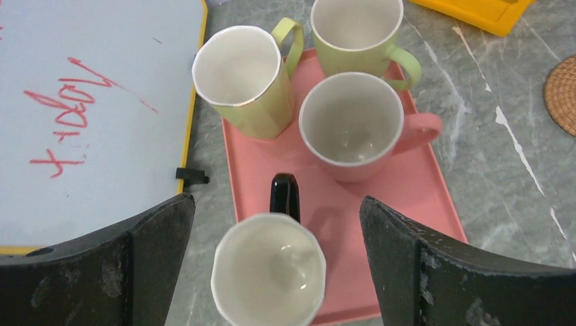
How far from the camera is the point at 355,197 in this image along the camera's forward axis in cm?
31.5

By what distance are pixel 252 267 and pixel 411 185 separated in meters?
0.182

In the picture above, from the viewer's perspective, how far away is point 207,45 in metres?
0.270

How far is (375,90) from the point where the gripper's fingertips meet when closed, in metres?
0.150

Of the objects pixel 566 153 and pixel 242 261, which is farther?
pixel 566 153

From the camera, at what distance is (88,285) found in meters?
0.072

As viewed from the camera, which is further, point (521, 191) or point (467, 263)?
point (521, 191)

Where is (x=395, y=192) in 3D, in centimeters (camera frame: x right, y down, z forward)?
(11.4, 2.9, 30.8)

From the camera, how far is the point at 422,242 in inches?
3.34

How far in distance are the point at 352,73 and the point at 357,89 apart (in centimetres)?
1.9

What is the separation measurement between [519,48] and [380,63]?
185 mm

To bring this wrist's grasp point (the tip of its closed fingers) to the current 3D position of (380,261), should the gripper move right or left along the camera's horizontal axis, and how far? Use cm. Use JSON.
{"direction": "right", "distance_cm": 4.3}

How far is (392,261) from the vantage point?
0.337 ft

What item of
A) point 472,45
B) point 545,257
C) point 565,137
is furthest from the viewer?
point 472,45

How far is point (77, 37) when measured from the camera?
0.290 m

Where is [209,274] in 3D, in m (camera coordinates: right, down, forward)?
(-0.087, 0.122, 0.326)

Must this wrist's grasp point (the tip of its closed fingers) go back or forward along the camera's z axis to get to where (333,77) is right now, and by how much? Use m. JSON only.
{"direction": "forward", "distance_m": 0.096}

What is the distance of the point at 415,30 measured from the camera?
35.9cm

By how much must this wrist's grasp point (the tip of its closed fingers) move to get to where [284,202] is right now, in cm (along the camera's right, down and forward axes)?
(0.4, 1.1, 7.8)

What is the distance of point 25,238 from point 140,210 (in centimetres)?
9.1

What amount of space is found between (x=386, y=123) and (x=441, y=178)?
90 millimetres

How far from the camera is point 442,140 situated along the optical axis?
31.6 cm

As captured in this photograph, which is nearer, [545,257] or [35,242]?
[35,242]

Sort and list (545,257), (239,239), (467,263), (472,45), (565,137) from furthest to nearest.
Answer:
(472,45)
(565,137)
(545,257)
(239,239)
(467,263)

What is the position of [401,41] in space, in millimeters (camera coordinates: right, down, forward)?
(140, -152, 358)

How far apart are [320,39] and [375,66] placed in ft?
0.192

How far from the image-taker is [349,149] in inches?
12.88
